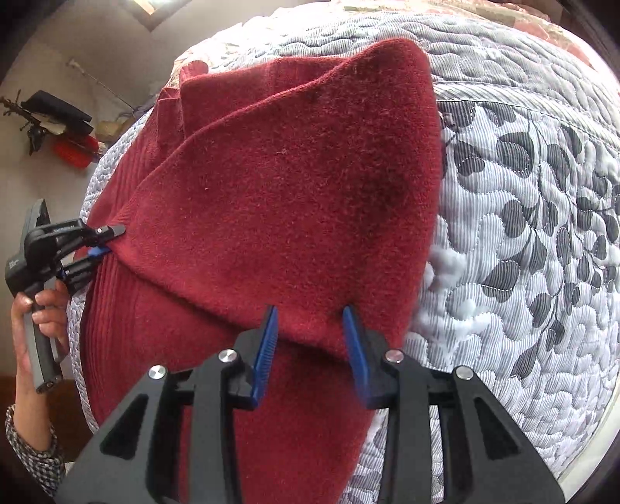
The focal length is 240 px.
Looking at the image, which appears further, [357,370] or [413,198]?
[413,198]

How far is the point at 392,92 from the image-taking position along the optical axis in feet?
0.31

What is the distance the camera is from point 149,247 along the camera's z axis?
0.21 m

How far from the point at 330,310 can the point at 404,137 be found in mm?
98

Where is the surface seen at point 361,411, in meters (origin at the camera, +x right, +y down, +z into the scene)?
(0.029, 0.091, 0.115)

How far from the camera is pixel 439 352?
0.11 meters

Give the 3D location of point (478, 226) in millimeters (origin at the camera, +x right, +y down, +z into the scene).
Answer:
(87, -15, 102)

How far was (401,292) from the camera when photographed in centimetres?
10.8

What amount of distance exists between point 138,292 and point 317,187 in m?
0.24

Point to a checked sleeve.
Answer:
(34, 453)

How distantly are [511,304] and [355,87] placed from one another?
0.15m

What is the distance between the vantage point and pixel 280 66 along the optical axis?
0.446 feet

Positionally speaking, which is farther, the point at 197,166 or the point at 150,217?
the point at 150,217

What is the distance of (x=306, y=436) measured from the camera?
129 mm

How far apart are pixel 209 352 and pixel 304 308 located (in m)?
0.10

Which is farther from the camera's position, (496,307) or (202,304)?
(202,304)

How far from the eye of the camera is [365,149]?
11.0 cm

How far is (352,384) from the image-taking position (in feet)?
0.39
